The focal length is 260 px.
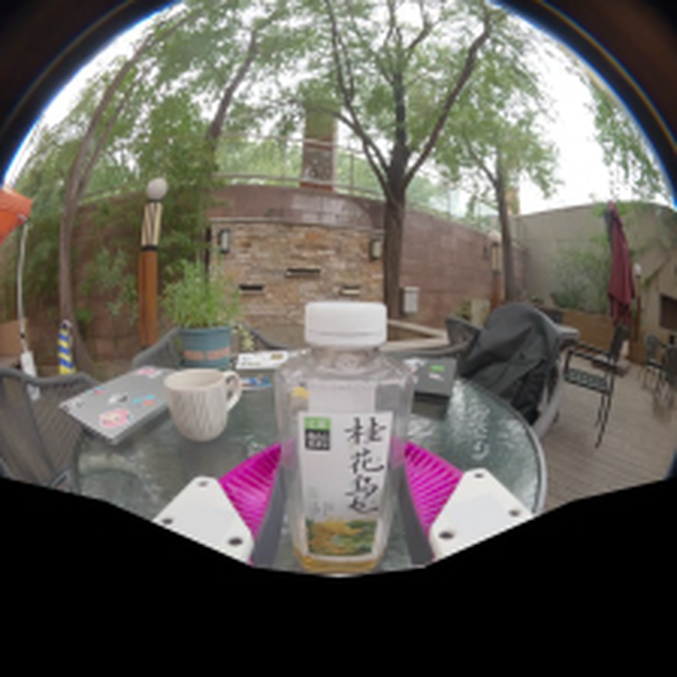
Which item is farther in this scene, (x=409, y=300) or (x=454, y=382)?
(x=409, y=300)

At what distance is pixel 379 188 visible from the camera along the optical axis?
3776 mm

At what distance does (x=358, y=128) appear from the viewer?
10.112ft

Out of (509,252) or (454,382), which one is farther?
(509,252)

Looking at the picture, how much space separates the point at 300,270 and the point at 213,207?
4.707ft

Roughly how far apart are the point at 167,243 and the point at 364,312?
282.8cm

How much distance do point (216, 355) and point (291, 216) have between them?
10.563ft

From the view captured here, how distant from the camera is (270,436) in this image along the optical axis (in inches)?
13.48

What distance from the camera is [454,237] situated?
4541 millimetres

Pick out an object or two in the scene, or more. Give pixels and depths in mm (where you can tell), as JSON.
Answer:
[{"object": "brick wall", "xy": [288, 243], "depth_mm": 3280}, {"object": "dark bag", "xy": [509, 358], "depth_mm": 644}, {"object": "clear plastic bottle", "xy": [343, 439]}, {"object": "glass table", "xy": [122, 454]}, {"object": "white cup", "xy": [204, 400], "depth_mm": 292}, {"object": "potted plant", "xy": [204, 306], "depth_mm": 572}]

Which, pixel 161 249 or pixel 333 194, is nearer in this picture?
pixel 161 249

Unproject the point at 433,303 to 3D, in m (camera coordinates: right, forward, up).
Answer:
(1.694, 4.562, 0.604)

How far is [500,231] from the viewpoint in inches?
188.33

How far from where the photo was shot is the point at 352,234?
3.602 metres

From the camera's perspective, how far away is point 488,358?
684 millimetres

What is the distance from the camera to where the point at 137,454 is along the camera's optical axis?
234 millimetres

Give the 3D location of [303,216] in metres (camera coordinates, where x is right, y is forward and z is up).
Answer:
(-0.504, 3.366, 1.673)

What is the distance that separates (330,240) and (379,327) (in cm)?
364.7
